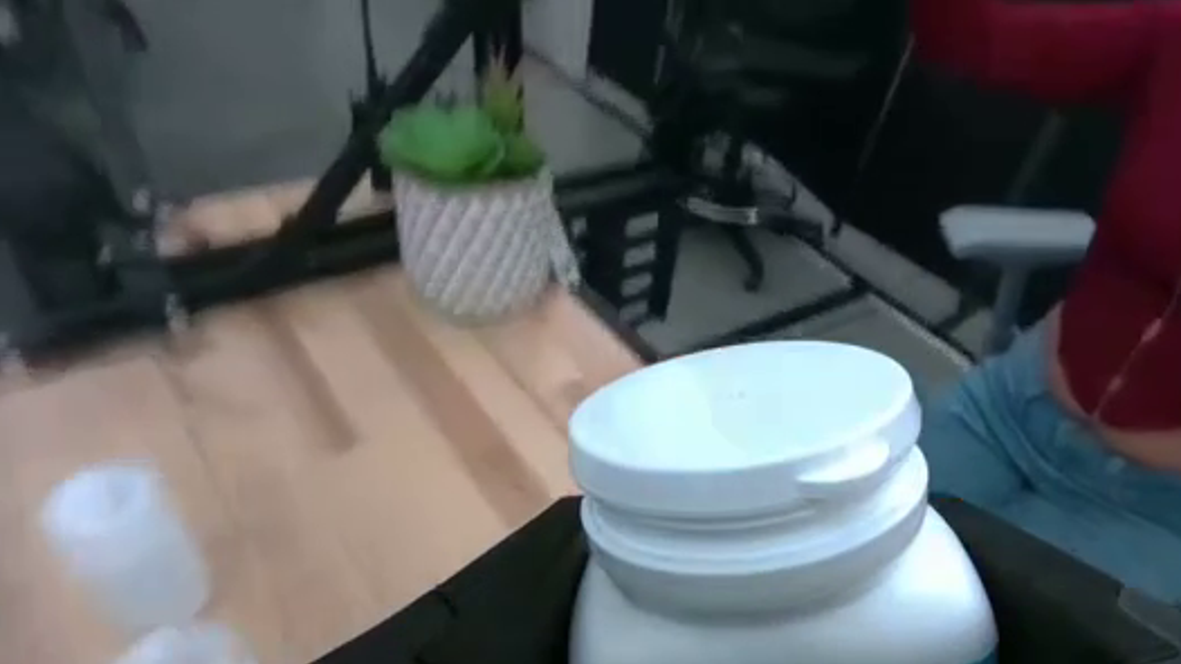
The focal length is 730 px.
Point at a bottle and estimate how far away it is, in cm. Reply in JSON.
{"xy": [782, 624], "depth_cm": 7.4}
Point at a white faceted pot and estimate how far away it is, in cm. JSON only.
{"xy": [479, 232], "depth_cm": 61.0}
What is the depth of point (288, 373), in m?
0.583
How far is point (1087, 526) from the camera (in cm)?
72.8
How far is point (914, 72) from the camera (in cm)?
246.3
